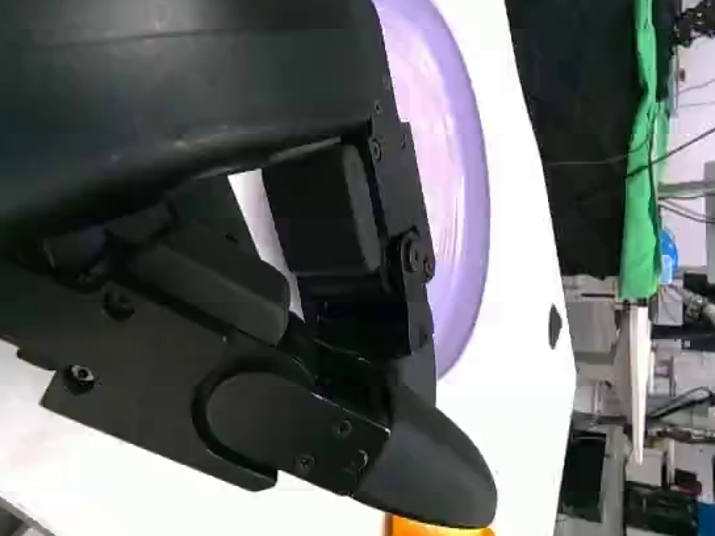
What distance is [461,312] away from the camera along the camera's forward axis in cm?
30.1

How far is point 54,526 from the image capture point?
13.4 centimetres

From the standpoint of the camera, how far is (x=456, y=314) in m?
0.30

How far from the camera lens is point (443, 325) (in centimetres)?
28.6

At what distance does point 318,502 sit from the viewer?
233 mm

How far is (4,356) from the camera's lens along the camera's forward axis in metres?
0.12
